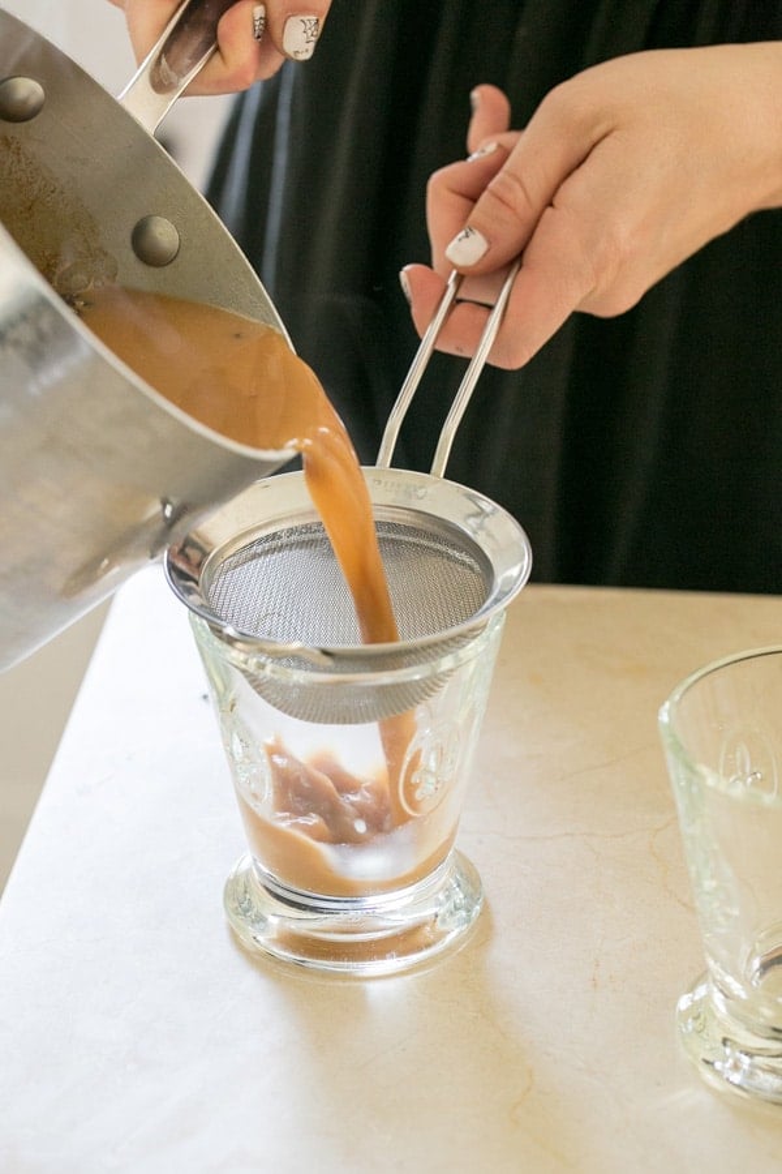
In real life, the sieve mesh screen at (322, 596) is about 8.0cm long.
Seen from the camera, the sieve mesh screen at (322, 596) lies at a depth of 62.9cm.
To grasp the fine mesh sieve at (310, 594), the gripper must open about 8.4cm.
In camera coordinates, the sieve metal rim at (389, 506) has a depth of 62.9cm.
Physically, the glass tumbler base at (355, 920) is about 6.5cm in length.
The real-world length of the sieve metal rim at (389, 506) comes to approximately 9.9cm.
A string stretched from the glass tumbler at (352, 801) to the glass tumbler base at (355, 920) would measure 3.3cm.
